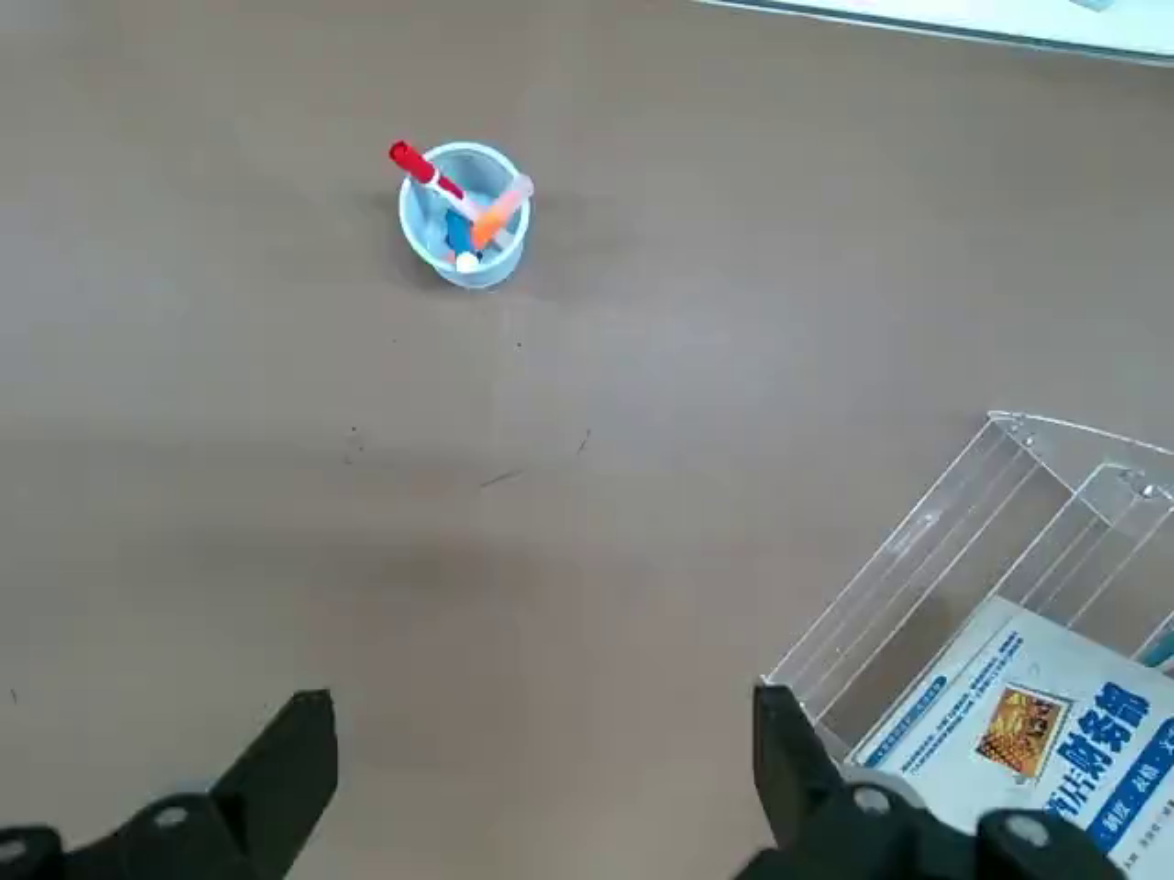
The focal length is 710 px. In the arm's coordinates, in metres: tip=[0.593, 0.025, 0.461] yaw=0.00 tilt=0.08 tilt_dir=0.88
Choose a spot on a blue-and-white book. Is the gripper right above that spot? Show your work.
Blue-and-white book: at (1048, 734)
Where the gripper would land: (553, 479)
Gap right in the picture ≈ 0.317 m
Gap up in the picture ≈ -0.152 m
Picture right, in the arm's axes = (cos(yaw), sin(yaw)) = (cos(0.00), sin(0.00)) = (1.000, 0.000)
Picture up, in the arm's axes = (-sin(yaw), cos(yaw)) = (0.000, 1.000)
Move = gap right · picture right + gap up · picture up = 0.317 · (1.000, 0.000) + (-0.152) · (0.000, 1.000) = (0.317, -0.152) m
New position = tip + move = (0.593, 0.025) + (0.317, -0.152) = (0.910, -0.127) m
Distance to move = √(0.317² + (-0.152)²) = 0.352 m
Lined up (within 0.02 m)? 0.352 ≥ 0.02, so no
